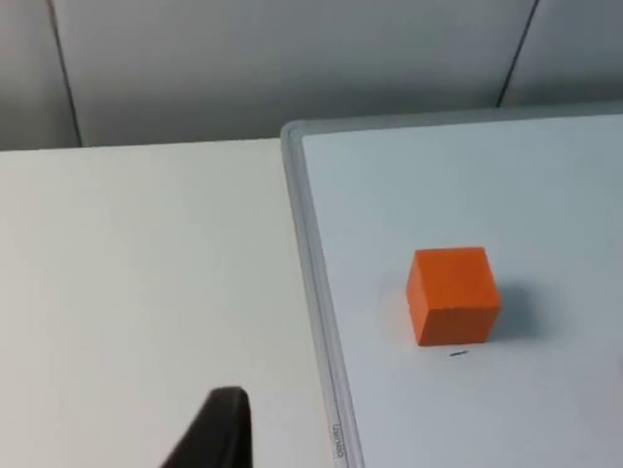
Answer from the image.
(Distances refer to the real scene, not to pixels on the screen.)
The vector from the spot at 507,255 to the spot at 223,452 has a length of 56 cm.
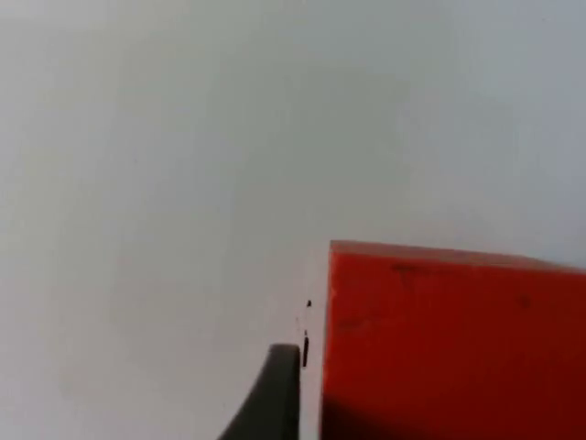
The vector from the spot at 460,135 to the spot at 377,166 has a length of 2 cm.
